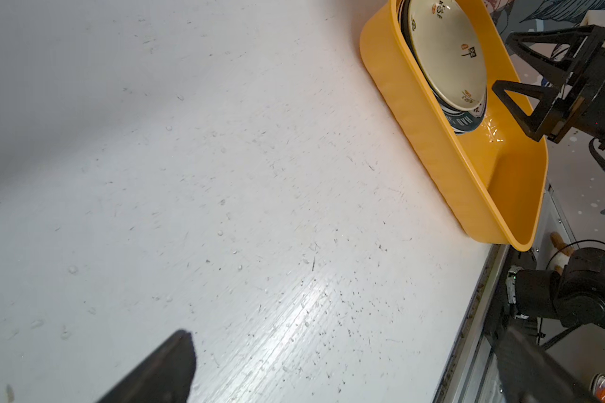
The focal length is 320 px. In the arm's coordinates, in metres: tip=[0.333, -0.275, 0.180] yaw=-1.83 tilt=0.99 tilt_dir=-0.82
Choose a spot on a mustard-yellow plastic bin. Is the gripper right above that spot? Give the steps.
Mustard-yellow plastic bin: pixel (459, 158)
Spot straight below the gripper: (187, 307)
Error right in the image ≈ 0.248 m
Error up in the image ≈ 0.133 m
Image right, in the arm's axes = (cos(yaw), sin(yaw)) = (cos(-1.83), sin(-1.83)) = (-0.256, -0.967)
Image up, in the arm's axes = (-sin(yaw), cos(yaw)) = (0.967, -0.256)
Move = error right * image right + error up * image up = 0.248 * (-0.256, -0.967) + 0.133 * (0.967, -0.256) = (0.065, -0.274) m
New position = tip + move = (0.333, -0.275) + (0.065, -0.274) = (0.398, -0.549) m
Length of the move = sqrt(0.065^2 + (-0.274)^2) = 0.282 m
Lined up (within 0.02 m)? 0.282 >= 0.02, so no
